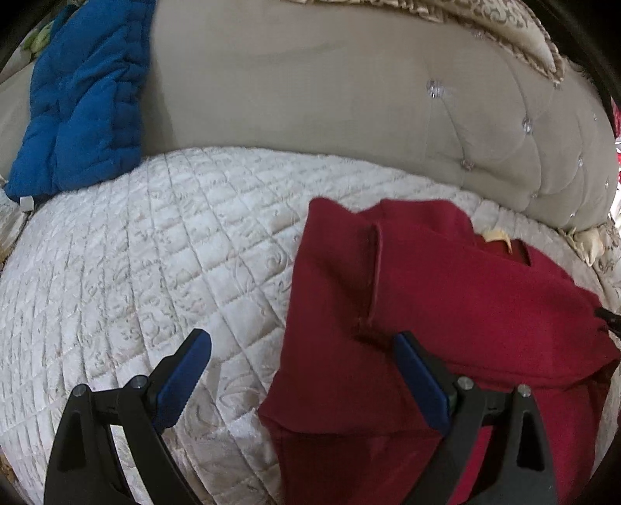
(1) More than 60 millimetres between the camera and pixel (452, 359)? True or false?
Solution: true
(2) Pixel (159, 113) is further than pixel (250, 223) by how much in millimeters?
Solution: 98 millimetres
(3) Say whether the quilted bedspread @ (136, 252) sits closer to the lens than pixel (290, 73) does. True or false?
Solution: true
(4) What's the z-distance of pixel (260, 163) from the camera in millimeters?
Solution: 280 millimetres
